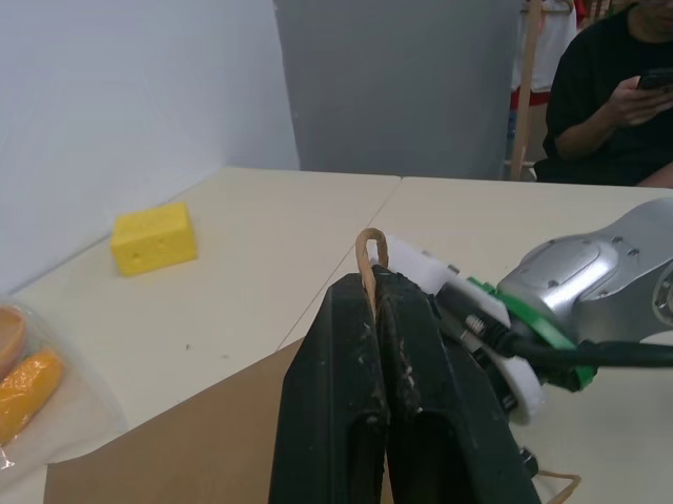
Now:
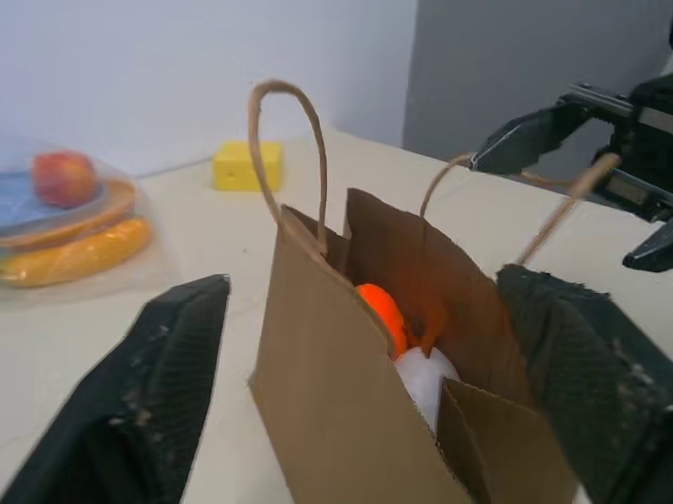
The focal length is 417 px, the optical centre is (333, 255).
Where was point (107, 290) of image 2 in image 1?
[24, 470]
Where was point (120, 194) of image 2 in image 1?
[3, 332]
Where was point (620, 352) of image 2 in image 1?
on the gripper
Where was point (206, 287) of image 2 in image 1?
on the gripper
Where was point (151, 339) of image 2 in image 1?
on the gripper
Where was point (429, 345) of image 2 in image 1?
hidden
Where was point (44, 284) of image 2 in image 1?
out of view
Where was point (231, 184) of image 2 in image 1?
[140, 266]
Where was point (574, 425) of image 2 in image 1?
on the gripper
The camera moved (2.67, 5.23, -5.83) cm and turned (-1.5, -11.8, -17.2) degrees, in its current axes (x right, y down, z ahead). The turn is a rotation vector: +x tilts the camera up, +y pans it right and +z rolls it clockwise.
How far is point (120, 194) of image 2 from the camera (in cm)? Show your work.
Match in image 1: (3, 332)
Lens distortion: small
With the camera's turn undone = (3, 332) rotated by (1.5, 11.8, 17.2) degrees = (119, 236)
Shift in y = 236 − 194 = 42 px
Pixels from centre = 236 − 255 = -19 px
Depth = (focal length × move down − pixels from centre × move ahead) / shift = (417 × 5.23 − (-19) × (-5.83)) / 42 = (2180.91 − 110.77) / 42 = 2070.14 / 42 = 49.3 cm
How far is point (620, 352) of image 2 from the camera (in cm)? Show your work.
Match in image 1: it moves with the camera, so can't triangulate
Depth ≈ 6.3 cm
